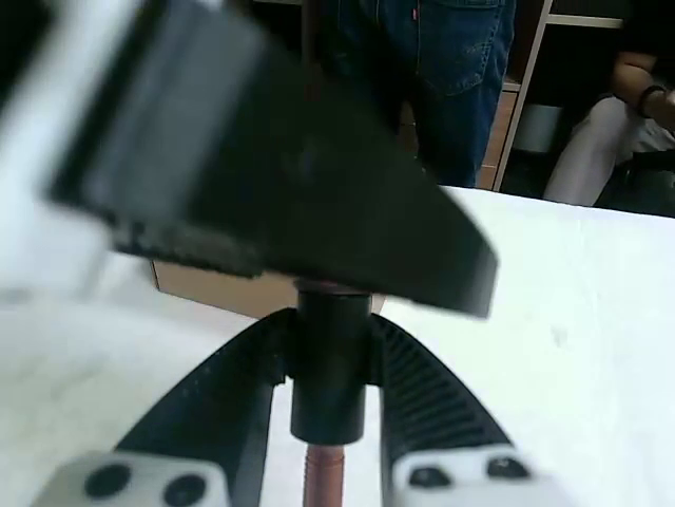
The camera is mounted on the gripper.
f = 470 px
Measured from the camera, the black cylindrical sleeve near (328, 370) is 12.4 cm away.
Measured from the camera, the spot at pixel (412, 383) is 10.3 cm away.
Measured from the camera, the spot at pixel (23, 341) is 29.1 cm away.
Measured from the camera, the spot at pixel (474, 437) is 8.6 cm away.
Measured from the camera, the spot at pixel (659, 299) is 34.6 cm away.
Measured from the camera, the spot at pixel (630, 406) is 27.2 cm away.
